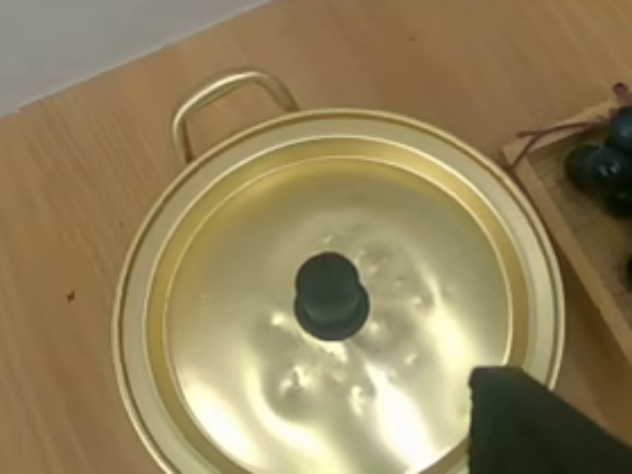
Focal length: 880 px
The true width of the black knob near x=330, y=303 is 2.5 centimetres.
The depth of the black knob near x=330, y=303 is 30.5 centimetres.
